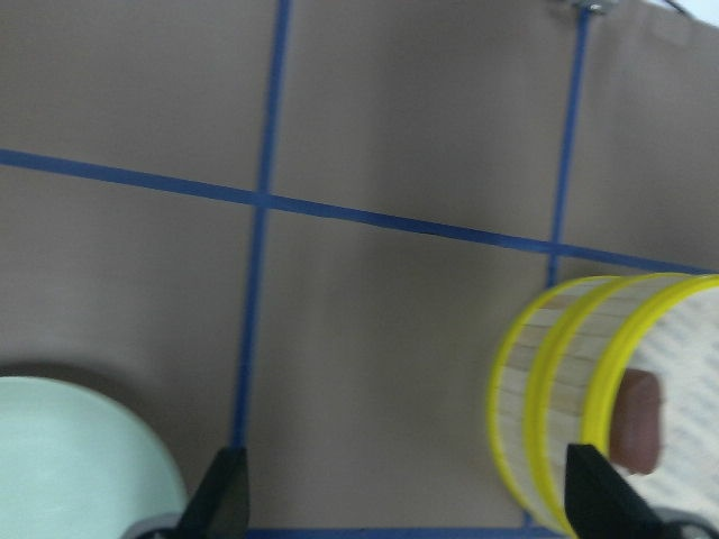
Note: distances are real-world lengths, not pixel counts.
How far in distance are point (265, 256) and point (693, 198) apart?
0.391 m

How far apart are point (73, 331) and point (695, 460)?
0.503 metres

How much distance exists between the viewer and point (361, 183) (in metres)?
0.415

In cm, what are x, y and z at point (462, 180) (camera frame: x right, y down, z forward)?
(8.2, -7.4, 43.4)

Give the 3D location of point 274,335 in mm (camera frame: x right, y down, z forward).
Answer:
(-69, 51, 398)

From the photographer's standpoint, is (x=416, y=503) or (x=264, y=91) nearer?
(x=264, y=91)

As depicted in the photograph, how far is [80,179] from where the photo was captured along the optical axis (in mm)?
353

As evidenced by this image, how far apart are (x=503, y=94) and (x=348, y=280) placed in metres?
0.206

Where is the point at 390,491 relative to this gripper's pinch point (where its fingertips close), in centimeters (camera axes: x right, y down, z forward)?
(0.9, 12.0, 25.6)

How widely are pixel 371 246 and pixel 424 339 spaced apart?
8.9 centimetres

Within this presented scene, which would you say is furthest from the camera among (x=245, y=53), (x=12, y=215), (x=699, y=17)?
(x=699, y=17)

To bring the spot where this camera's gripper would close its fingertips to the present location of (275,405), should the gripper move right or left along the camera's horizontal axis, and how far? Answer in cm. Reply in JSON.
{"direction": "left", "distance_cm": 7.9}

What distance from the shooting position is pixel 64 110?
13.88 inches

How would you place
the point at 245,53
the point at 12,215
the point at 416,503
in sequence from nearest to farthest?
the point at 12,215 → the point at 245,53 → the point at 416,503

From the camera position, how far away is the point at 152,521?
0.340 metres

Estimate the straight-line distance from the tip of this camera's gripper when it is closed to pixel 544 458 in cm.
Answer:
22.4

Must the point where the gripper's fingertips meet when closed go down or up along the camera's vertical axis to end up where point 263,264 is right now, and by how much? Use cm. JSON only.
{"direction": "up", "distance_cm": 6.2}

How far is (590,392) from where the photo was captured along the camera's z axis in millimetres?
319

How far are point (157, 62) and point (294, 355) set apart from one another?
235 millimetres

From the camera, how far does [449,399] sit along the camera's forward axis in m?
0.434

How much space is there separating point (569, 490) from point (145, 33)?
38.0 cm

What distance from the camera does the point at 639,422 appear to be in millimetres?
375

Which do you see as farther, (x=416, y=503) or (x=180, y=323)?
(x=416, y=503)

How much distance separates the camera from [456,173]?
1.420 feet

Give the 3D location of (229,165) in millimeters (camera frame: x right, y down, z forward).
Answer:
(-99, -76, 384)

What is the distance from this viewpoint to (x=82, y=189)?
13.92 inches

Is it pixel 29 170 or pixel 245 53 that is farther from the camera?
pixel 245 53
